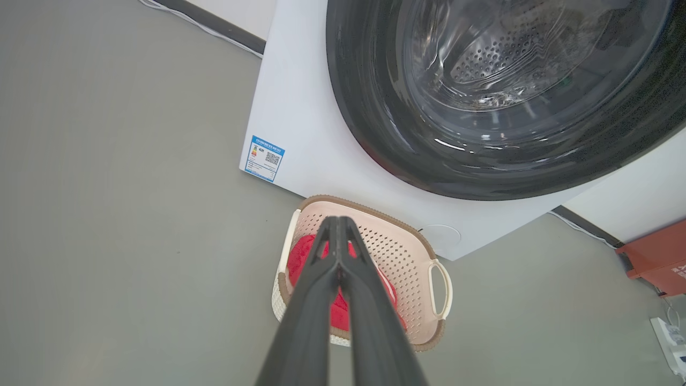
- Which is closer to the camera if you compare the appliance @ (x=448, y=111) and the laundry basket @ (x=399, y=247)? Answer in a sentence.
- Of the appliance @ (x=448, y=111) and the laundry basket @ (x=399, y=247), the camera is closer to the appliance.
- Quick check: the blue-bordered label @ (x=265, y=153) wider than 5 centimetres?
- Yes
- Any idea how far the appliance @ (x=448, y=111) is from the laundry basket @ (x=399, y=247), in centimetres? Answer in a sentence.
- Between the appliance @ (x=448, y=111) and the laundry basket @ (x=399, y=247), the distance is 28.7 centimetres.
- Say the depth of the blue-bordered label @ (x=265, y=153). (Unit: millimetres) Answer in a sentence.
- The camera sees the blue-bordered label @ (x=265, y=153) at a depth of 560 millimetres.
